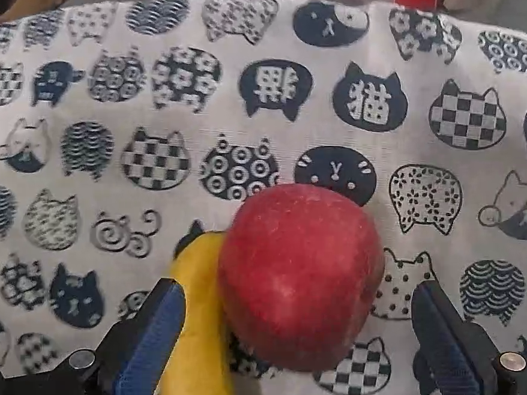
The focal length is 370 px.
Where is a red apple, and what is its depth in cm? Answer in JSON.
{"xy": [299, 275], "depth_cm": 11.6}
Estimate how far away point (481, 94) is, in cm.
16.6
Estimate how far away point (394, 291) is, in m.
0.174
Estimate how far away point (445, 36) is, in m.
0.170
